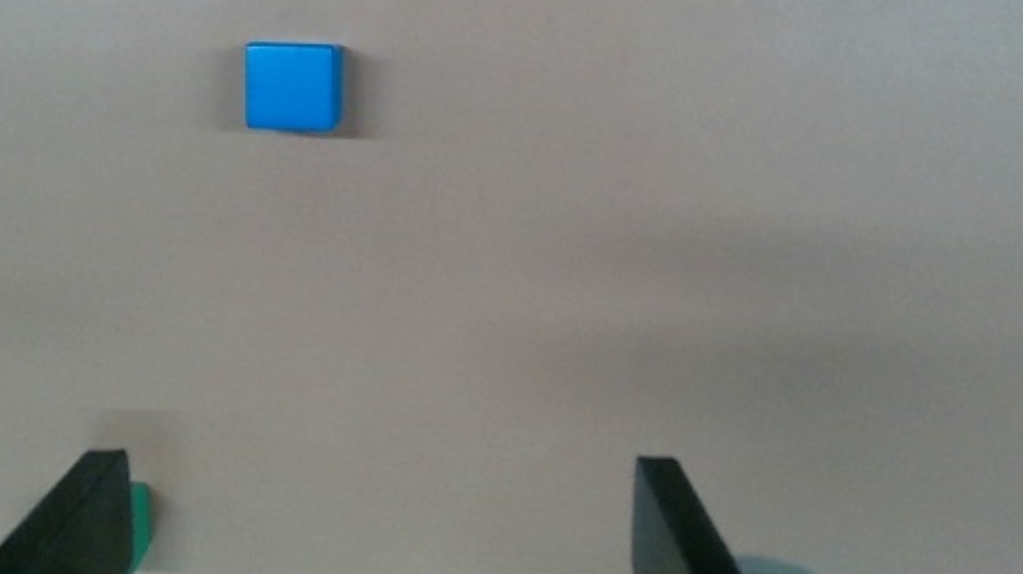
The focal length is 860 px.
the blue block located at (292, 76) span across: 54mm
lens-to-blue block located at (292, 76) distance: 474mm
